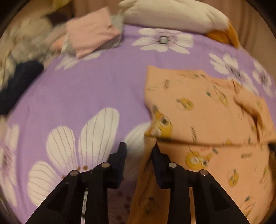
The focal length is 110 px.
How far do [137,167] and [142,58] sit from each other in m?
0.286

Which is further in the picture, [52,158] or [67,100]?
[67,100]

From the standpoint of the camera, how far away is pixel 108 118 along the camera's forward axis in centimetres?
15.9

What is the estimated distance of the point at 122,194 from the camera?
97 millimetres

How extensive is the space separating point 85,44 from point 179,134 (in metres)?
0.434

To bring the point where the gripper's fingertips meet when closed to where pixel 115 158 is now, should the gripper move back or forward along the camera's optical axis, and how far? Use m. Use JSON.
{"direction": "back", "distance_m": 0.041}

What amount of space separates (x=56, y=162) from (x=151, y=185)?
0.463 feet

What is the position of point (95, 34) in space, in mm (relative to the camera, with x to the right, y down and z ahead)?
(-162, -325, 295)

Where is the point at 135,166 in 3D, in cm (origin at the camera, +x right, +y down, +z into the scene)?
(-0.2, 5.8, 11.6)

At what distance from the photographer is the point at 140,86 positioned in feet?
0.658

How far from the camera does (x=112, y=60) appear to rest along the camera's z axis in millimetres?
283

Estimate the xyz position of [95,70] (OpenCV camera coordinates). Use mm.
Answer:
(-117, -131, 257)

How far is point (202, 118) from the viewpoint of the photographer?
0.132 meters

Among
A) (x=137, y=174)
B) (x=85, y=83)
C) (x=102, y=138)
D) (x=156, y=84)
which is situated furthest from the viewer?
(x=85, y=83)

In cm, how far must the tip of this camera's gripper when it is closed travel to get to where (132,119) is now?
4.0

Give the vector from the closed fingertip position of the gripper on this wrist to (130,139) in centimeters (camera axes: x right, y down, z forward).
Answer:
(-1.0, -0.6, 0.7)

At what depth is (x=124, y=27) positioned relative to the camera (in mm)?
363

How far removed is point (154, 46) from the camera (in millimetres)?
332

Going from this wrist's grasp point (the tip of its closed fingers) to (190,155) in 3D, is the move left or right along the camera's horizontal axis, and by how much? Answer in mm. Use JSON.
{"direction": "right", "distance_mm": 62}

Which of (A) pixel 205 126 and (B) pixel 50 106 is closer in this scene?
(A) pixel 205 126

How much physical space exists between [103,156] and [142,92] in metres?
0.128

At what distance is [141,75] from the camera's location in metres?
0.227

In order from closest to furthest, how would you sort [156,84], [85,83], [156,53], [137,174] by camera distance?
[137,174], [156,84], [85,83], [156,53]

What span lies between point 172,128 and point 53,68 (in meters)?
0.523

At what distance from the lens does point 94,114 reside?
16.7 centimetres

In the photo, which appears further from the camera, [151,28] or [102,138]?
[151,28]

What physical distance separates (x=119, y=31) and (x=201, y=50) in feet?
1.102
